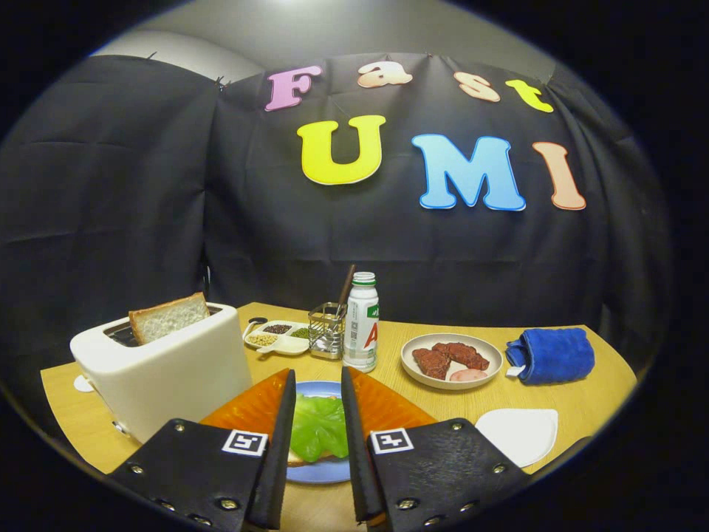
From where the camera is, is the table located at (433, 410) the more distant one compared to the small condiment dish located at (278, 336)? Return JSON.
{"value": false}
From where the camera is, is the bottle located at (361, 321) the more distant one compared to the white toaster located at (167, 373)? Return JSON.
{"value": true}
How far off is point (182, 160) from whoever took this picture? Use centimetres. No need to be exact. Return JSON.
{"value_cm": 66}
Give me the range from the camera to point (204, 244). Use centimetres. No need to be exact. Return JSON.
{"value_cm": 85}
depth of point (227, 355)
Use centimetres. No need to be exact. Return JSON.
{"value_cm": 24}
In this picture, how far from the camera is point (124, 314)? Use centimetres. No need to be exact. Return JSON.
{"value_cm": 50}
